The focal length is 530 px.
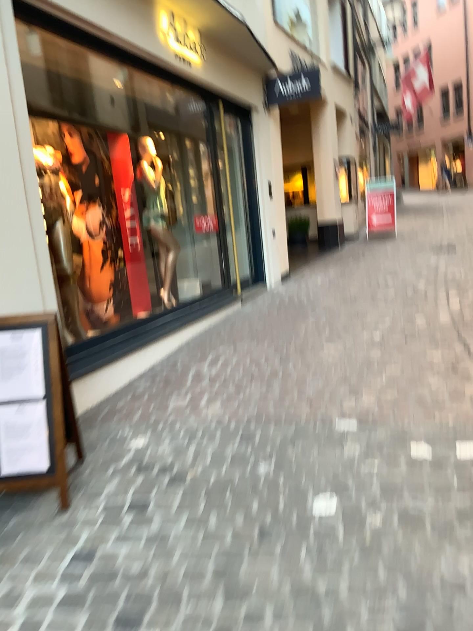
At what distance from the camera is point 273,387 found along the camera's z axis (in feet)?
11.8

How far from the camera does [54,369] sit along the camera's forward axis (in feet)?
7.50

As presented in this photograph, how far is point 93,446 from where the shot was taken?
9.43ft

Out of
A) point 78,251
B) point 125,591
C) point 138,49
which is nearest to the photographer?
point 125,591

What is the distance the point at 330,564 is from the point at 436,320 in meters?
3.49

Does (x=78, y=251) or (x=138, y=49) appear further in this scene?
(x=78, y=251)

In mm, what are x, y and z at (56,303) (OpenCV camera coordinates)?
(-1385, -42, 4078)

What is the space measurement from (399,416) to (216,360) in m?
1.67

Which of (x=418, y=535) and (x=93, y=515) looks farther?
(x=93, y=515)

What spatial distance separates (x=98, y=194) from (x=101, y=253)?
0.56m

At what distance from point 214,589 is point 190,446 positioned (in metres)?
1.08

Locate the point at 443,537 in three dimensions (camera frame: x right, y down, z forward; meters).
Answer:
(0.77, 0.85, 1.95)

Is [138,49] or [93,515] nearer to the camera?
[93,515]

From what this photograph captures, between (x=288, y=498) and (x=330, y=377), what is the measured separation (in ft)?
5.06

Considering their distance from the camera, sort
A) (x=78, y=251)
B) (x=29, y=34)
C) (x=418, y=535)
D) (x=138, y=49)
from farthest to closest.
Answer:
1. (x=78, y=251)
2. (x=138, y=49)
3. (x=29, y=34)
4. (x=418, y=535)

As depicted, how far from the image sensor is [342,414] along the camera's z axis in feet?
10.1

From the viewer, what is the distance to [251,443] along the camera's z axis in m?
2.78

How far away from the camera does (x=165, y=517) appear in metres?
2.16

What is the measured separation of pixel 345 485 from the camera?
232 centimetres

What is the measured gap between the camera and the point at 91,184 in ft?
15.9

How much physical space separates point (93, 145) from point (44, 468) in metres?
3.51

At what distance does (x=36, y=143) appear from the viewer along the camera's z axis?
12.9 ft

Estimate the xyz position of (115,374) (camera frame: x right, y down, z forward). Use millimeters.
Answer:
(-867, 479, 3812)
